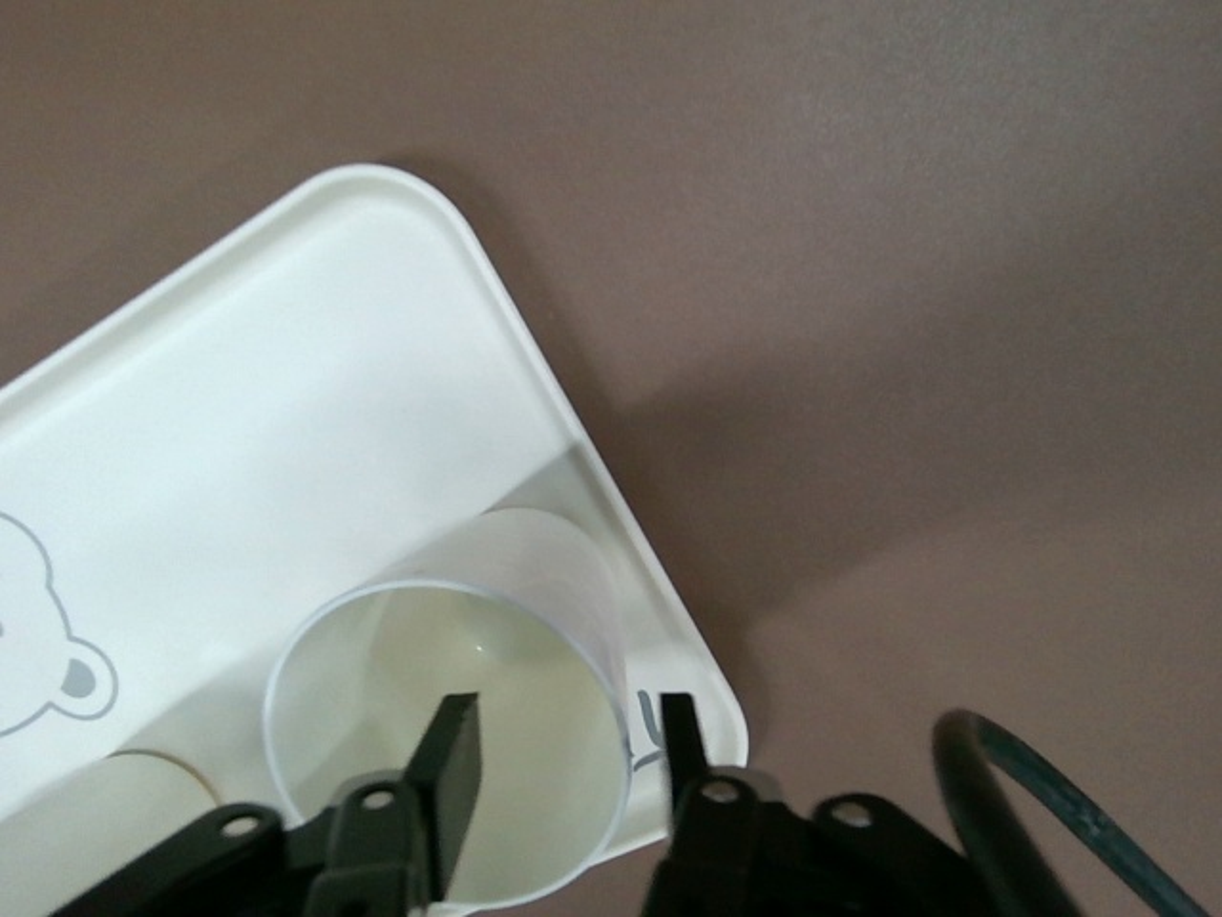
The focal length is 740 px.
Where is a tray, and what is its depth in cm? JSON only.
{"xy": [333, 386], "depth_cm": 21.8}
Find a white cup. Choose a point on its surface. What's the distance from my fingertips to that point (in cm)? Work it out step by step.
Where the fingertips would meet: at (566, 730), depth ≈ 16.4 cm
White cup: at (558, 744), depth ≈ 18.6 cm
Forward = object depth - fingertip depth = 18.6 - 16.4 = 2.2 cm
Right of the fingertips ≈ -0.3 cm
Down from the fingertips ≈ 1.2 cm
Total distance = √(forward² + right² + down²) = √(2.2² + (-0.3)² + 1.2²) = 2.5 cm
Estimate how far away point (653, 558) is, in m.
0.22
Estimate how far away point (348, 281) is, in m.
0.21
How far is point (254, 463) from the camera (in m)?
0.23
